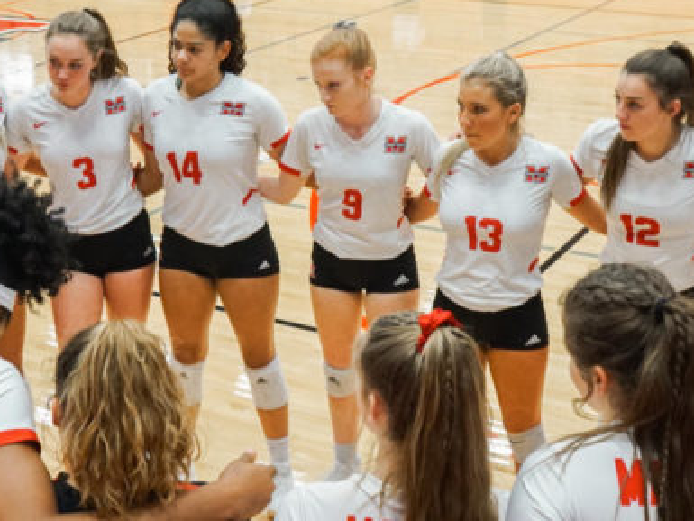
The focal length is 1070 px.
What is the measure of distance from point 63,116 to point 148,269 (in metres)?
0.75

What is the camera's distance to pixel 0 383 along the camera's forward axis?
85.4 inches

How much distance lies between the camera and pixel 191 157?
4476 millimetres

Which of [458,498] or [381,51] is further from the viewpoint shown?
[381,51]

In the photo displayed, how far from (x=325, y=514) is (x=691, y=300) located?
2.63 ft

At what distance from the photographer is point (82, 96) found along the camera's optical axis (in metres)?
4.58

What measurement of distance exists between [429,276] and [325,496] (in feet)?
15.0

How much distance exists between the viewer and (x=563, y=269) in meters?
6.71

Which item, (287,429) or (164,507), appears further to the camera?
(287,429)

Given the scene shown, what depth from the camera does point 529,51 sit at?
39.3ft

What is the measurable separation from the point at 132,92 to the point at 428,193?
1352 mm

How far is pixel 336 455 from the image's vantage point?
470 cm

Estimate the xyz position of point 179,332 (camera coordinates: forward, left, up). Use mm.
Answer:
(4692, 728, -315)

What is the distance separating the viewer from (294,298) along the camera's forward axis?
21.5 ft

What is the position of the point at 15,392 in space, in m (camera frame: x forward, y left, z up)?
(2.17, 0.66, -0.26)

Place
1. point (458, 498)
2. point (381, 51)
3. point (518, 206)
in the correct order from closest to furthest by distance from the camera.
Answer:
point (458, 498)
point (518, 206)
point (381, 51)

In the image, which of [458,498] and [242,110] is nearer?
[458,498]

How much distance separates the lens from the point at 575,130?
29.6 feet

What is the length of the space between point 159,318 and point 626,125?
3347 mm

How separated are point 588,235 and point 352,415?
129 inches

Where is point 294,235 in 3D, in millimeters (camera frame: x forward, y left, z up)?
(7531, 363, 176)

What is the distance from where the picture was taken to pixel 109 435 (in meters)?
2.04

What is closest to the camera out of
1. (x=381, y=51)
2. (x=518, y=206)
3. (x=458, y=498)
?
(x=458, y=498)
